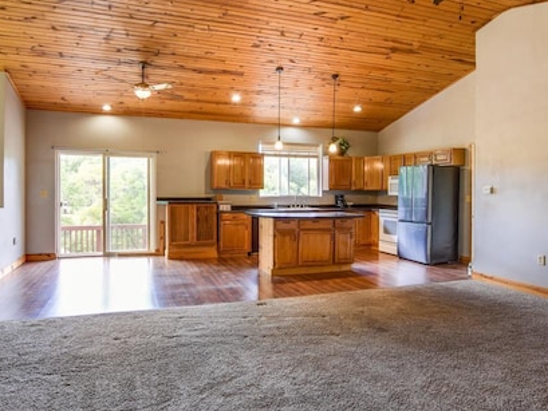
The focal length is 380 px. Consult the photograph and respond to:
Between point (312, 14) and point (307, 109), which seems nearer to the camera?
point (312, 14)

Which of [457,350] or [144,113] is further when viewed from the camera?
[144,113]

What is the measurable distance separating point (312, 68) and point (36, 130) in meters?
5.15

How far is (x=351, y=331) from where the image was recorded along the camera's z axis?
3396 mm

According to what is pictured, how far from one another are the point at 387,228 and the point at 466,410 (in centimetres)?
579

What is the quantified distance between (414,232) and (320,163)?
9.27ft

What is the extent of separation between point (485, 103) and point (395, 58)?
153cm

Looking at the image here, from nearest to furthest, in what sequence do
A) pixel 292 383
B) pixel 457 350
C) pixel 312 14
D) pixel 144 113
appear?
pixel 292 383, pixel 457 350, pixel 312 14, pixel 144 113

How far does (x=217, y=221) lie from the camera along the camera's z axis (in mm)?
7585

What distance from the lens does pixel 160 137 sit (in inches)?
300

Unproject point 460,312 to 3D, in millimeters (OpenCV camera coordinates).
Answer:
(1914, 1097, 3958)

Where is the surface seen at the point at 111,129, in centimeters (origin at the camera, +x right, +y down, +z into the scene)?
(-320, -151, 730)

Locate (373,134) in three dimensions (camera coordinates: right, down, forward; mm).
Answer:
(2427, -1755, 9254)

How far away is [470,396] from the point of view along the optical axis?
92.6 inches

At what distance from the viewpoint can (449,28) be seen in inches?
209

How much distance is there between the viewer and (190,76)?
6.06 meters

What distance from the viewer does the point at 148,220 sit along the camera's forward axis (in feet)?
25.1

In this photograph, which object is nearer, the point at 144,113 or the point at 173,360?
the point at 173,360

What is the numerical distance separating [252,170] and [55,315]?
16.2 feet

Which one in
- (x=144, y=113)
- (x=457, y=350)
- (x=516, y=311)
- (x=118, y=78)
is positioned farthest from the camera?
(x=144, y=113)

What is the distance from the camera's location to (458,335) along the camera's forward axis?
11.0ft

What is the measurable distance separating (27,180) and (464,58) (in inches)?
311

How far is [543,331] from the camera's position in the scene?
11.4 feet
